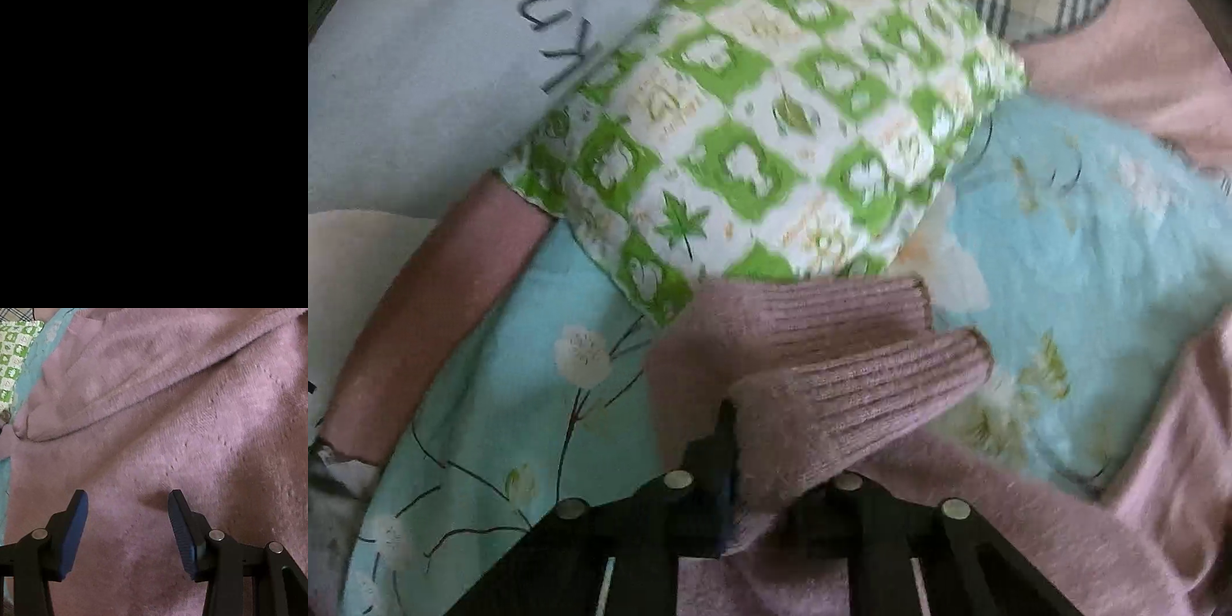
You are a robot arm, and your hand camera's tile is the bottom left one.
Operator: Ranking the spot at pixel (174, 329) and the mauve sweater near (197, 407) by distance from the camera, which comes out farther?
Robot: the spot at pixel (174, 329)
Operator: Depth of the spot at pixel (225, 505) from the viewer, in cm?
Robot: about 11.0 cm
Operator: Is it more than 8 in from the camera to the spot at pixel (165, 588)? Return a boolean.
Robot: false
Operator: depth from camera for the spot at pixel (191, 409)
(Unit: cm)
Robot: about 12.7 cm
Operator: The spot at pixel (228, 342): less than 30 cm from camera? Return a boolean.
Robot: true
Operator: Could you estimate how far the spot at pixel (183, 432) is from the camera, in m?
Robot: about 0.127 m
